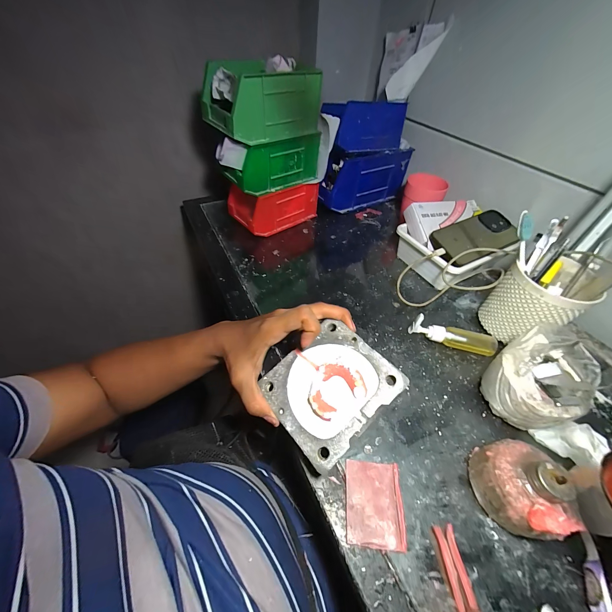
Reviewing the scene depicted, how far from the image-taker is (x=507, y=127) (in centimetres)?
57.3

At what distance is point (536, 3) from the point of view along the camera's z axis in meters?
0.44

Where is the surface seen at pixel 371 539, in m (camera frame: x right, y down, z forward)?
(0.060, 0.214, 0.239)

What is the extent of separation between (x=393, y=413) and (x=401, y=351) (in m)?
0.09

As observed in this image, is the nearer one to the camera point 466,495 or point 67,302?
point 466,495

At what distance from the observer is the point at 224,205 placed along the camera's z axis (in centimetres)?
57.9

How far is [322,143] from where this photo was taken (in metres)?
0.47

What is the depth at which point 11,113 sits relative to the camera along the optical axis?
428mm

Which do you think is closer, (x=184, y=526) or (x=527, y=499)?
(x=527, y=499)

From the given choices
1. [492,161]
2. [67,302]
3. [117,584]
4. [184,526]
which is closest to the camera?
[117,584]

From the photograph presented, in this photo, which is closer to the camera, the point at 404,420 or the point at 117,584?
the point at 117,584

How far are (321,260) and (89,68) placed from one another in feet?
1.67

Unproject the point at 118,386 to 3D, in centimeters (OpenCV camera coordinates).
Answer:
(-25.5, 11.0, 35.3)

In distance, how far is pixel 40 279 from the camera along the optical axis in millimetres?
630

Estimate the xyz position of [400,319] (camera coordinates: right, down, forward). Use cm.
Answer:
(15.0, 2.1, 41.3)

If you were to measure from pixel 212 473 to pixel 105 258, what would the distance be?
0.63 meters

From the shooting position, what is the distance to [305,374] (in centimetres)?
29.6

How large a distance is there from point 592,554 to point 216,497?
0.36 m

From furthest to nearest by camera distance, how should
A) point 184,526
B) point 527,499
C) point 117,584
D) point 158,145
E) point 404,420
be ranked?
point 158,145, point 404,420, point 184,526, point 527,499, point 117,584

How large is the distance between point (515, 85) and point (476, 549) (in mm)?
769

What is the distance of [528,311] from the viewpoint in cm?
33.6

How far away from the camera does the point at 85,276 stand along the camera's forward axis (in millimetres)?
676

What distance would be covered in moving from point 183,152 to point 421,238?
0.55 meters
